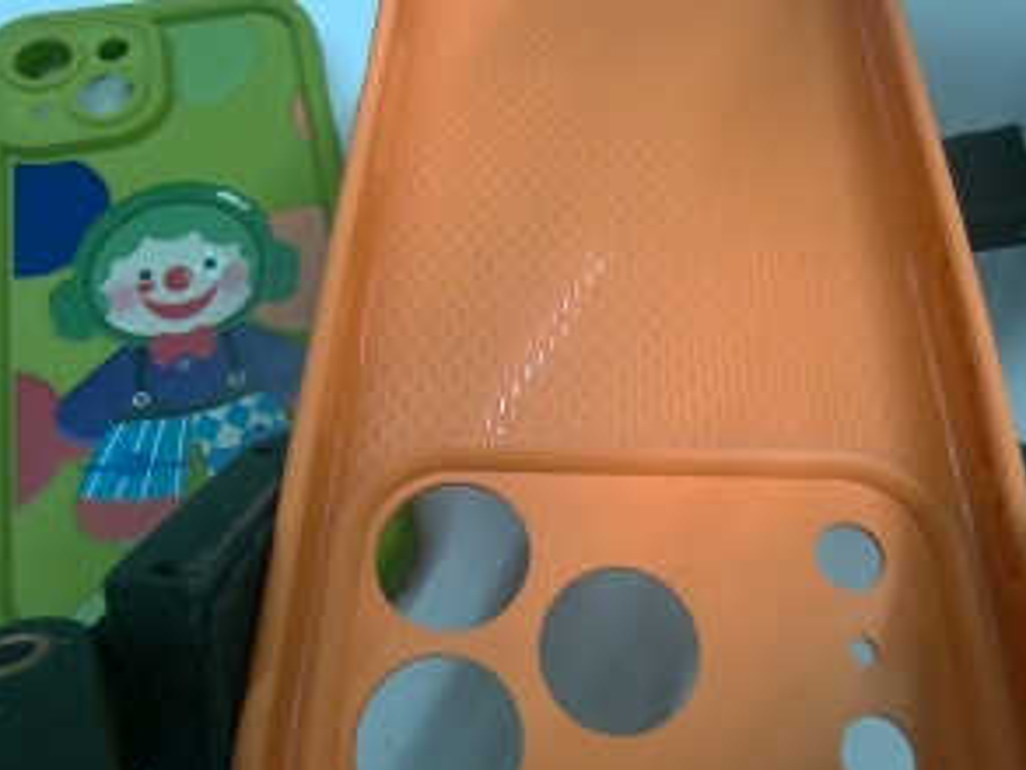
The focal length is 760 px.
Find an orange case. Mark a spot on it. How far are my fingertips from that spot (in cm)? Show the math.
Where the fingertips would meet: at (632, 471), depth ≈ 11.4 cm
Orange case: at (653, 327), depth ≈ 8.8 cm
Ahead = object depth - fingertip depth = 8.8 - 11.4 = -2.6 cm
Right of the fingertips ≈ 0.0 cm
Down from the fingertips ≈ -1.8 cm
Total distance = sqrt(ahead^2 + right^2 + down^2) = sqrt((-2.6)^2 + 0.0^2 + (-1.8)^2) = 3.2 cm
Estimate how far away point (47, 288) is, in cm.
15.3
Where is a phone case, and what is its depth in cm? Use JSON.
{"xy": [155, 145], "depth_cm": 16.8}
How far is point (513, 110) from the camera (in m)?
0.101
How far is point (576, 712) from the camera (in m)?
0.142
